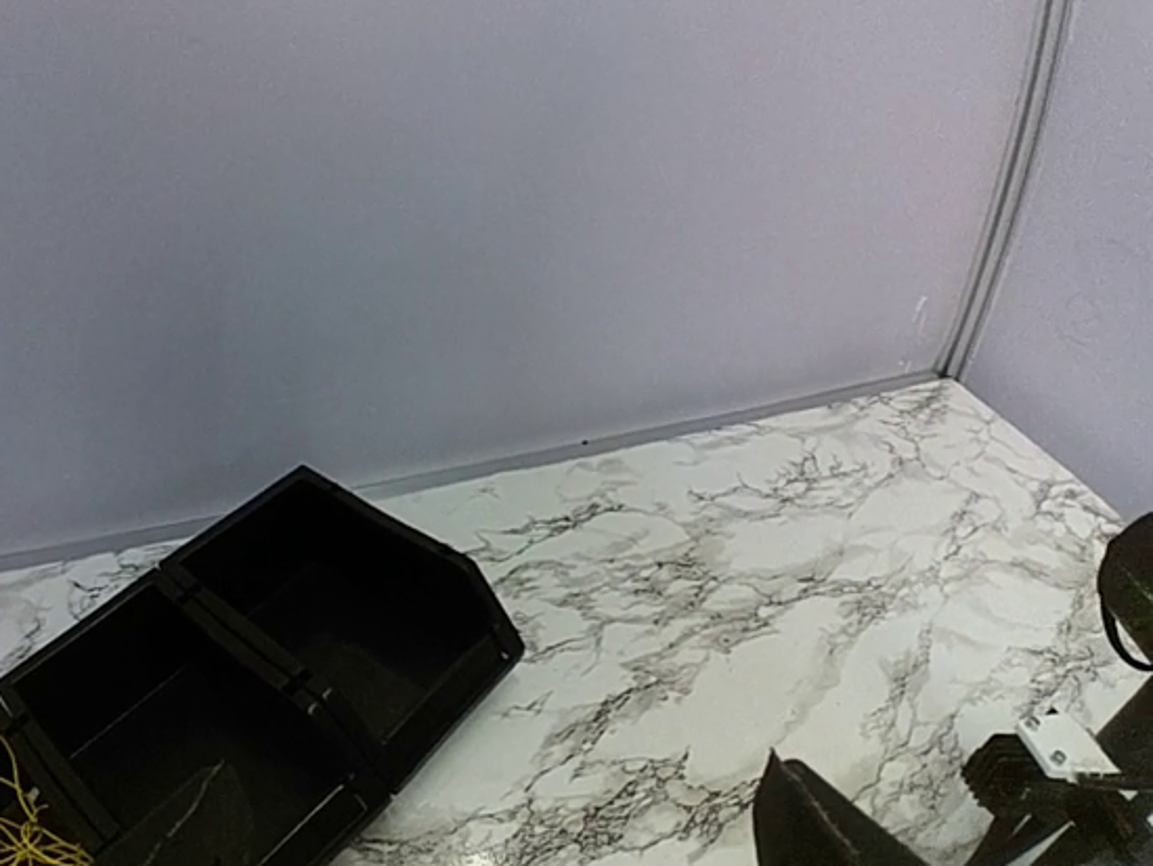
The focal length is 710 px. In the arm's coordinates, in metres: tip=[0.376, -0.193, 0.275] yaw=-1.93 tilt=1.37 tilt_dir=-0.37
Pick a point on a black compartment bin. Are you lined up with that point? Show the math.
Black compartment bin: pixel (390, 625)
Going straight down, the gripper lands: below the picture
Error right in the picture ≈ -0.057 m
Error up in the picture ≈ 0.247 m
Picture right, in the arm's axes = (cos(yaw), sin(yaw)) = (cos(-1.93), sin(-1.93)) = (-0.352, -0.936)
Picture up, in the arm's axes = (-sin(yaw), cos(yaw)) = (0.936, -0.352)
Move = error right × picture right + error up × picture up = -0.057 × (-0.352, -0.936) + 0.247 × (0.936, -0.352) = (0.251, -0.034) m
Goal = tip + move = (0.376, -0.193) + (0.251, -0.034) = (0.627, -0.227) m
Distance to move = √(0.251² + (-0.034)²) = 0.253 m
Lined up (within 0.02 m)? 0.253 ≥ 0.02, so no
